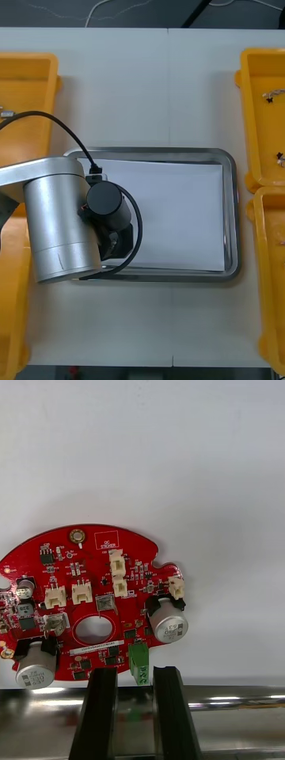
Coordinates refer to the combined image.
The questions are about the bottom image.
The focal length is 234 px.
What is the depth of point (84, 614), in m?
0.11
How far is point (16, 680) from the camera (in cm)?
10.1
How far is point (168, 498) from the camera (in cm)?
10.4
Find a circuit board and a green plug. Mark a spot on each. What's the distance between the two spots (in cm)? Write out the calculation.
Circuit board: pixel (95, 575), depth ≈ 10.2 cm
Green plug: pixel (138, 663), depth ≈ 11.7 cm
Difference across the image ≈ 4.9 cm
Depth difference = 11.7 - 10.2 = 1.5 cm
Total distance = √(difference across the image² + depth difference²) = √(4.9² + 1.5²) = 5.1 cm
